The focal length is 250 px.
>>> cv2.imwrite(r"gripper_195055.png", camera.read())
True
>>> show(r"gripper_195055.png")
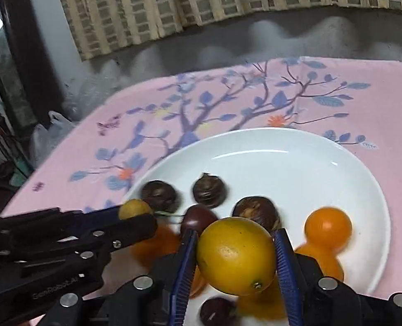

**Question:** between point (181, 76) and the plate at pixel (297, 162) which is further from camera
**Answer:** Point (181, 76)

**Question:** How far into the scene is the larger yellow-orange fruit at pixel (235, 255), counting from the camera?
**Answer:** Roughly 10.1 cm

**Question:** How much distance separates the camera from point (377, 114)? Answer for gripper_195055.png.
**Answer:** Roughly 29.3 cm

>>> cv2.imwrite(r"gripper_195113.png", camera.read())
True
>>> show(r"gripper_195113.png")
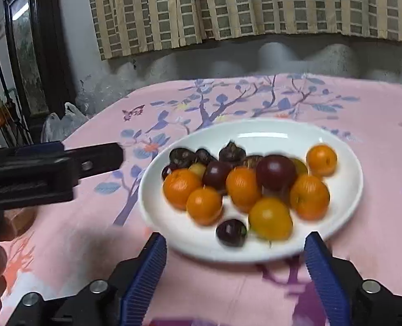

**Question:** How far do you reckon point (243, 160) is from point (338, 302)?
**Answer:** Roughly 23.8 cm

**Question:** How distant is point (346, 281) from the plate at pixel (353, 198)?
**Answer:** Roughly 16.2 cm

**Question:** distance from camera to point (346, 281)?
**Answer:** Roughly 7.3 cm

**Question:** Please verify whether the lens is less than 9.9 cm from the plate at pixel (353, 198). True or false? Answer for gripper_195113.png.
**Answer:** False

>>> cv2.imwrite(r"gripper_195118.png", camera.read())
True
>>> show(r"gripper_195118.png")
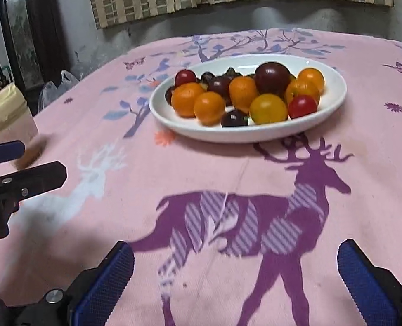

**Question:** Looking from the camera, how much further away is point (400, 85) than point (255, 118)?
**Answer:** Roughly 4.7 cm

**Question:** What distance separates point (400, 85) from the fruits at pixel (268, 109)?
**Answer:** Roughly 26.4 cm

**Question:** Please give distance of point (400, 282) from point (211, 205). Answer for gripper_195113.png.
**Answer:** Roughly 19.2 cm

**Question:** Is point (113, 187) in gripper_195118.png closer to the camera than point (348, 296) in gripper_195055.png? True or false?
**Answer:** False

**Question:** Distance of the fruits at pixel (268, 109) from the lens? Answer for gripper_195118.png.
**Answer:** Roughly 24.4 cm

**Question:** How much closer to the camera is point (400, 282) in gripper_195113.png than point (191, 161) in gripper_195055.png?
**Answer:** 16.2 cm

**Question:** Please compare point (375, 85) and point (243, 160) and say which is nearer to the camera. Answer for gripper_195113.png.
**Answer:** Point (243, 160)

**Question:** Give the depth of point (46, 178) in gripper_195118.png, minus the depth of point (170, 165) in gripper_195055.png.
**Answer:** -15.9 cm

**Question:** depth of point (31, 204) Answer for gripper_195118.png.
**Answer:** Roughly 26.2 cm

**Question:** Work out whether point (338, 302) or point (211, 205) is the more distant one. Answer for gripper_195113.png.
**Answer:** Point (211, 205)

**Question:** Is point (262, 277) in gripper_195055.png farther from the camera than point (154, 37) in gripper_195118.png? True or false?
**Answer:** False

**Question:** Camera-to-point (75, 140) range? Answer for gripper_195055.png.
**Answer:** Roughly 51.7 cm

